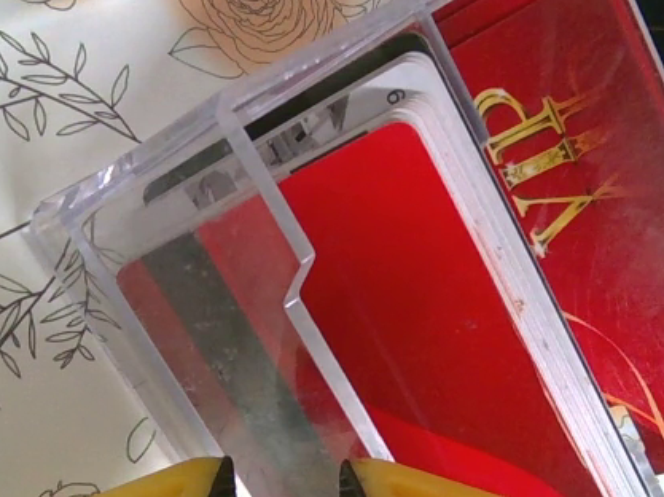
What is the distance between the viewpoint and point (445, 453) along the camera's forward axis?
9.5 cm

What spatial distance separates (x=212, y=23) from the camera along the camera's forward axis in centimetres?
12.8

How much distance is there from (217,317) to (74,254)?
0.034 meters

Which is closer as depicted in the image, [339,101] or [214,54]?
[339,101]

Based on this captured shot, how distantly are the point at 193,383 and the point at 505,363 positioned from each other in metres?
0.047

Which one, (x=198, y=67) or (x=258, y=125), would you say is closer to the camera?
(x=258, y=125)

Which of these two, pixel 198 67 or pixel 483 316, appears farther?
pixel 198 67

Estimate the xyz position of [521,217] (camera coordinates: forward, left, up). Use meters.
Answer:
(0.105, -0.031, 0.005)

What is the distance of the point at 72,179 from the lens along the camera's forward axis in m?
0.107

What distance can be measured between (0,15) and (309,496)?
0.320ft

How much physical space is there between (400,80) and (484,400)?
0.047m

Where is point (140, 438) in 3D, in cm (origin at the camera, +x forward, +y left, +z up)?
(10.8, 3.4, -3.4)

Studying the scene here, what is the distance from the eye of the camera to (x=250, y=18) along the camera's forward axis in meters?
0.133

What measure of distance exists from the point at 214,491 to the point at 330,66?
0.060 metres

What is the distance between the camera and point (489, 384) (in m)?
0.091

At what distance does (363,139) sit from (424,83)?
0.012m

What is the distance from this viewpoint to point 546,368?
90mm

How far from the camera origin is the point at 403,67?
8.5cm

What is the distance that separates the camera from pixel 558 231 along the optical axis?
10.5 centimetres

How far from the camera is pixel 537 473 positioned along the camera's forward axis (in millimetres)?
94

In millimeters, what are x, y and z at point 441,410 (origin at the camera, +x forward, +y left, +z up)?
(93, -16, -24)
